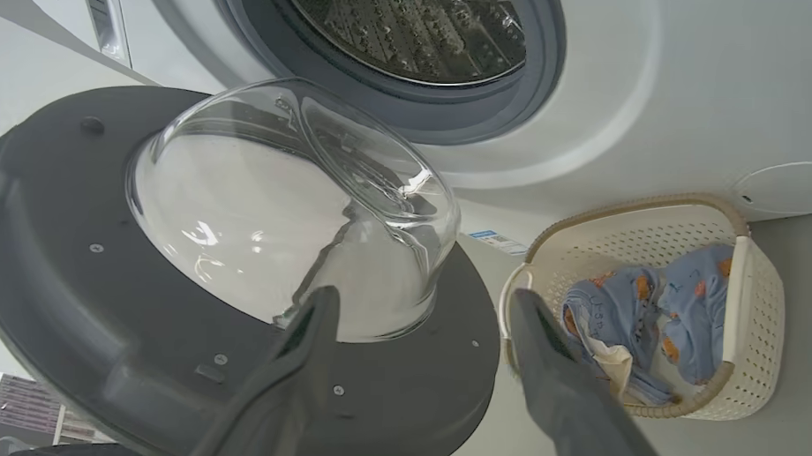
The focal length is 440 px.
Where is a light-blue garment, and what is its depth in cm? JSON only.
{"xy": [692, 302], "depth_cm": 41.1}
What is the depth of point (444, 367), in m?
0.317
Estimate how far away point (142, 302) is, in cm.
23.9
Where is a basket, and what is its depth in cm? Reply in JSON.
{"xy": [642, 233], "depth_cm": 51.9}
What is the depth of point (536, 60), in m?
0.353
